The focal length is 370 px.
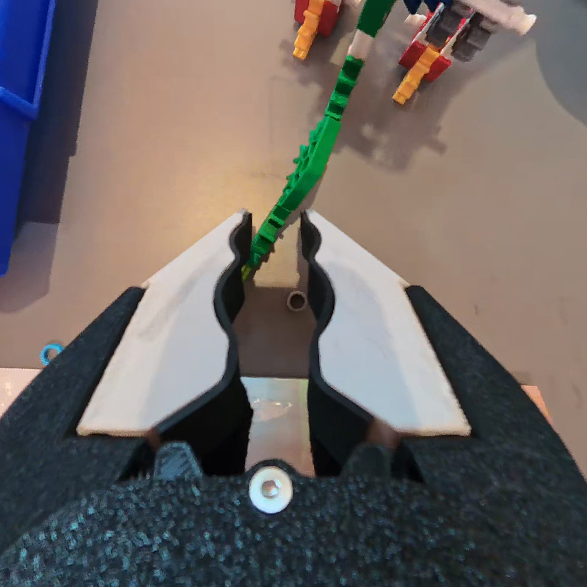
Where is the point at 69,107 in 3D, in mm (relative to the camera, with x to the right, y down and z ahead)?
(-105, -87, 159)

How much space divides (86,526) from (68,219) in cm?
15.0

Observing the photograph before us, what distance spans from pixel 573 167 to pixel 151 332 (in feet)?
0.698

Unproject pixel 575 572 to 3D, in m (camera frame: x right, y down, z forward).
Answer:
(0.035, 0.035, 0.053)

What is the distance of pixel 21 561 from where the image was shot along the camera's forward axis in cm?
4.7

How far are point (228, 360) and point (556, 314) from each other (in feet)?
0.591

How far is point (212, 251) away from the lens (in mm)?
107

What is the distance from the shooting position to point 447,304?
18.3 cm

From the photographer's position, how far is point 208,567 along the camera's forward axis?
0.048m

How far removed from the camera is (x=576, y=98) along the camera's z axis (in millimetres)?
183

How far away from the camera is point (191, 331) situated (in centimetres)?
8.2

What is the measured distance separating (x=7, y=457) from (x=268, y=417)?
0.119 m

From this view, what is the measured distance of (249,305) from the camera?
0.173 meters

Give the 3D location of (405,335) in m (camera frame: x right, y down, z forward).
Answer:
(0.024, 0.008, 0.083)

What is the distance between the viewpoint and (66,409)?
0.067 meters

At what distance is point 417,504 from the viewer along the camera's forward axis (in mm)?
54
